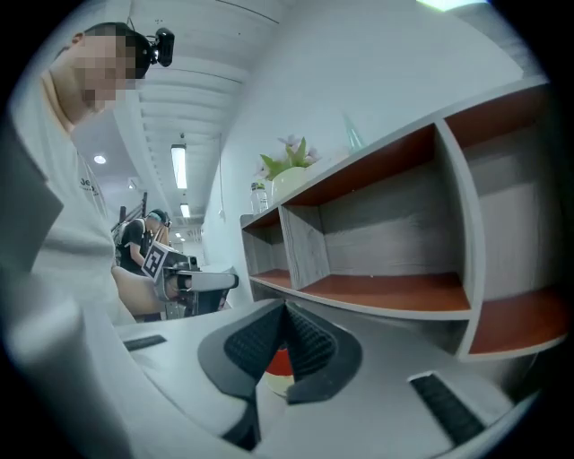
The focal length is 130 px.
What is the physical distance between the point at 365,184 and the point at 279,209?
0.200m

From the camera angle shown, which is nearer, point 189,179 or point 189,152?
point 189,152

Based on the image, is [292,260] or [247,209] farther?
[247,209]

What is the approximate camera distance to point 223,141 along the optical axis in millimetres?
1432

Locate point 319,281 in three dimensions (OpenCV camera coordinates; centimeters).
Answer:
(8.3, 13.5, 32.8)

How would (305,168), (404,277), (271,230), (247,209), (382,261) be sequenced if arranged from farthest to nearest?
(247,209)
(271,230)
(305,168)
(382,261)
(404,277)

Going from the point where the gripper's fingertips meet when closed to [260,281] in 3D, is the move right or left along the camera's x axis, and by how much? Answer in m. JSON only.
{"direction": "left", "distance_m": 0.084}

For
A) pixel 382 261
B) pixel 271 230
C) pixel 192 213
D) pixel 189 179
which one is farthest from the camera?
pixel 192 213

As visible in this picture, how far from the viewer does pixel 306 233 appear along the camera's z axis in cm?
34.0

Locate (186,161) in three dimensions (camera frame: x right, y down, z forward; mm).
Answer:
(-1784, -1186, 1952)

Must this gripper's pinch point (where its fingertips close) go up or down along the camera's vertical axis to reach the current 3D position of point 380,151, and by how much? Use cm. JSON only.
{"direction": "up", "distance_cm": 15.2}

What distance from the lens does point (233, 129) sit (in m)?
1.097

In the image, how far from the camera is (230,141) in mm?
1195

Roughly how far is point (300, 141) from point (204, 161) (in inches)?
99.89

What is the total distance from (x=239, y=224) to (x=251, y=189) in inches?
22.14

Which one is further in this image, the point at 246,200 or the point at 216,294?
the point at 246,200

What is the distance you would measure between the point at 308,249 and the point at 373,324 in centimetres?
25.3

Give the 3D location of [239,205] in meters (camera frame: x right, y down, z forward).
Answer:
(-0.354, -0.169, 0.978)

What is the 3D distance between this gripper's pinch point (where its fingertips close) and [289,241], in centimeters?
20.0

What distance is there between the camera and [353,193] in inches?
11.71

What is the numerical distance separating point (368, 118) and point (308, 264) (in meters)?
0.376

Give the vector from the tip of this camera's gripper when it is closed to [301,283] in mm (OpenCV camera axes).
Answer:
(41, 76, 194)

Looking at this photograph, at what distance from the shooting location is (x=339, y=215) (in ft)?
1.101

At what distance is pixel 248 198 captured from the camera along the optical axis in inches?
32.56

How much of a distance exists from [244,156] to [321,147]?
2.304ft

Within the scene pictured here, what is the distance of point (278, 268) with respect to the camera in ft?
1.922

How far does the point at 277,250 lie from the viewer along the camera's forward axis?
1.909 feet
